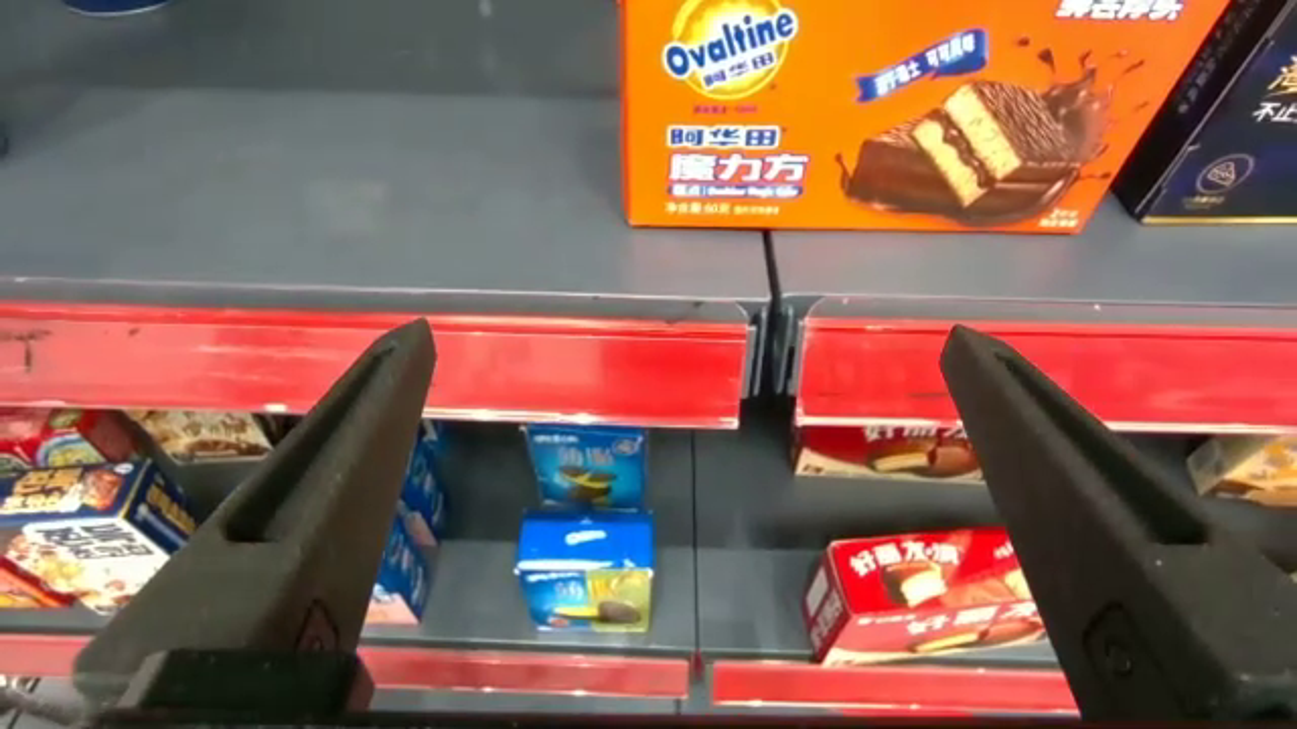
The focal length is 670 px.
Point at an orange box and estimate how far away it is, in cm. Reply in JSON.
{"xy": [872, 114], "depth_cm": 23.0}
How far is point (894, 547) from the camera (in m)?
0.504
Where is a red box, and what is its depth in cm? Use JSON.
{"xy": [917, 596], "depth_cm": 48.1}
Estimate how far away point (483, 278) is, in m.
0.250
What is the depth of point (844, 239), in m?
0.263
